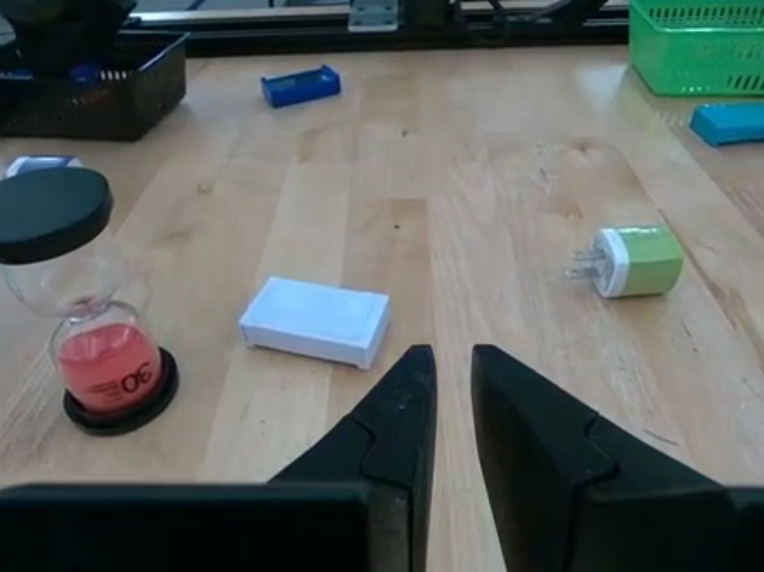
Prompt: can u tell if the white block seen at (308, 319) is left or right of gripper
(A) right (B) left
Response: (B)

Prompt: How far must the end effector move forward until its tips are level with the white block seen at (308, 319)?
(A) 21.5 cm (B) 8.0 cm (C) 4.9 cm (D) 13.1 cm
Response: (D)

Prompt: how far sideways is the small red-sand hourglass seen at (30, 223) from the tool tip
(A) left: 12.2 cm (B) right: 12.2 cm
Response: (A)

Prompt: How far in the gripper's pointing direction does the small red-sand hourglass seen at (30, 223) lie beyond the fingertips?
(A) 3.5 cm (B) 6.8 cm
Response: (B)

Prompt: Vertically, in the gripper's view, how far is the small red-sand hourglass seen at (30, 223) from the jaws' center line (cm)?
Response: up: 0.9 cm

